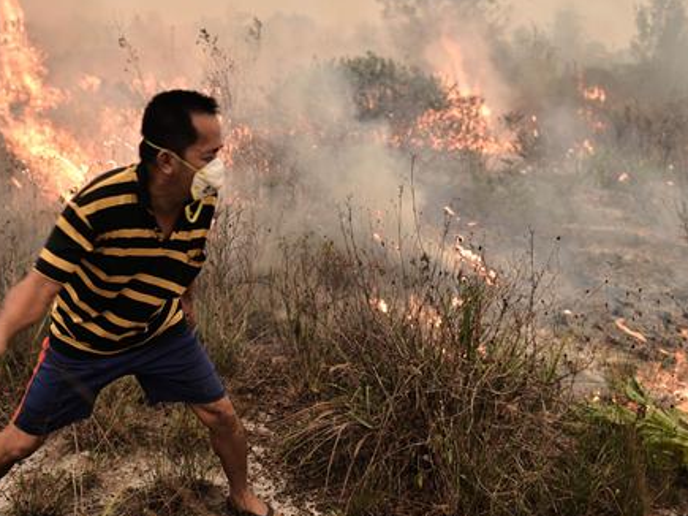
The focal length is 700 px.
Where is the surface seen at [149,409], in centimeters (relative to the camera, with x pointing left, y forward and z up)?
(107, 375, -83)

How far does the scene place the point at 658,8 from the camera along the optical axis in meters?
28.3

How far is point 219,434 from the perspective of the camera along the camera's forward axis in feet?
9.12

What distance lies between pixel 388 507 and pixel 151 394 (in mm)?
1165

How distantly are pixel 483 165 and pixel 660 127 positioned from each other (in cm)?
434

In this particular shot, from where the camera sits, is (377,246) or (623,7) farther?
(623,7)

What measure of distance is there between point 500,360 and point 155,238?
5.99 feet

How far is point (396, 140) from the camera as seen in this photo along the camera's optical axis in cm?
1075

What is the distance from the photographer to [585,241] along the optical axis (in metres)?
8.33

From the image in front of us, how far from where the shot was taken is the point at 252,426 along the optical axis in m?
3.77

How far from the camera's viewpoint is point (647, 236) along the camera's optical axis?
8.52m

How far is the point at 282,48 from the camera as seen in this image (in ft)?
56.3

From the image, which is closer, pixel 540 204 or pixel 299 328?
pixel 299 328

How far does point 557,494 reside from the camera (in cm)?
313

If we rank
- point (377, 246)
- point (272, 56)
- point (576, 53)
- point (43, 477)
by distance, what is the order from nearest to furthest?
point (43, 477)
point (377, 246)
point (272, 56)
point (576, 53)

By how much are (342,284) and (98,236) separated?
7.78 ft

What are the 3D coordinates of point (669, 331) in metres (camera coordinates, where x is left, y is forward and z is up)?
(-2.69, 5.89, -0.61)

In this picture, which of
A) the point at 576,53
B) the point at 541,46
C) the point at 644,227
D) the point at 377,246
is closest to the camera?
the point at 377,246

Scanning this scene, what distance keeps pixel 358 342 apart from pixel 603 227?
618 centimetres

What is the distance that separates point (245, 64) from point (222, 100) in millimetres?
4703

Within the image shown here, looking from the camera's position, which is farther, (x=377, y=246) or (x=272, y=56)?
(x=272, y=56)

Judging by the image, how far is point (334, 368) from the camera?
3445 millimetres

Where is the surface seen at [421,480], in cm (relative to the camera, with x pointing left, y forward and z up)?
(-34, 306, -98)
